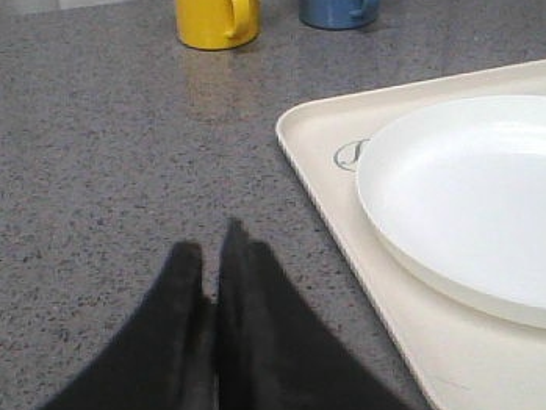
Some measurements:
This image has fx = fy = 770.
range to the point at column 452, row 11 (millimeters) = 643
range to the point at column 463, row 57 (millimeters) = 569
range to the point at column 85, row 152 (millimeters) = 476
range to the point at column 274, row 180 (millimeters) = 441
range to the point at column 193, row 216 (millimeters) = 415
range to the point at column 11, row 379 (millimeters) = 325
